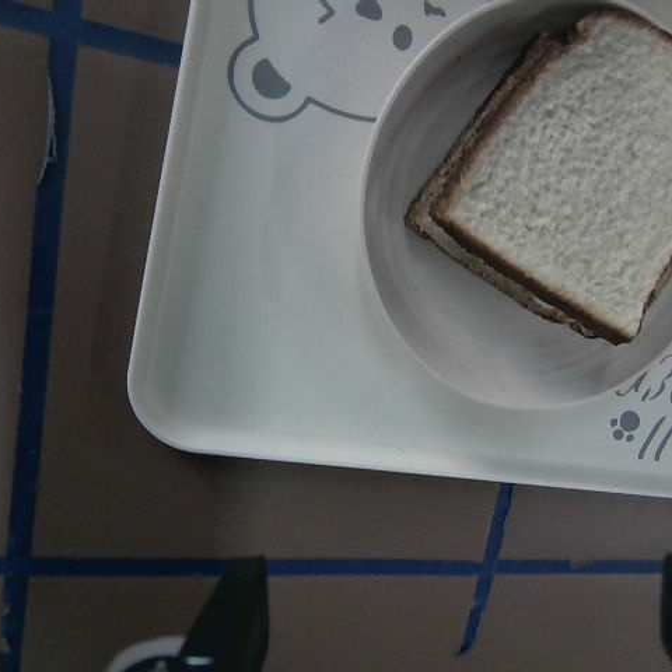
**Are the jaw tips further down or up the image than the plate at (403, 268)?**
down

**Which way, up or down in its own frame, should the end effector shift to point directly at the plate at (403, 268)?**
up

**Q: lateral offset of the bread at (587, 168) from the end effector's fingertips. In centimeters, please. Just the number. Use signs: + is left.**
-6.4

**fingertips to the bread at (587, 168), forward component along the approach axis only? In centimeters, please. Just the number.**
13.7

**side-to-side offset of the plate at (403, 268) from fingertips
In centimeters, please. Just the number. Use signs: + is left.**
1.6

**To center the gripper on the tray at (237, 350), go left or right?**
left

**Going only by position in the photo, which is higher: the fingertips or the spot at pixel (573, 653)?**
the fingertips

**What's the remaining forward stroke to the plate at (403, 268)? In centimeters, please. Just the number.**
16.0

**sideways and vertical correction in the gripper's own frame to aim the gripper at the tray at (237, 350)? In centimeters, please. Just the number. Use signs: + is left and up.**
[9.4, 3.5]

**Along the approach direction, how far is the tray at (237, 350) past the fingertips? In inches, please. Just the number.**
5.9

